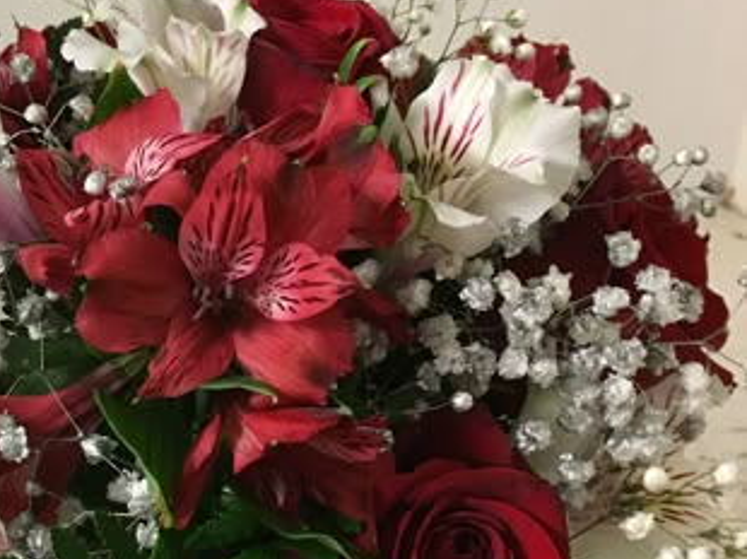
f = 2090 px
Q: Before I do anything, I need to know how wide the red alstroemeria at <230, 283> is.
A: That'd be about 5.8 cm.
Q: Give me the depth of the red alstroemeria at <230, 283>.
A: Roughly 45.0 cm.
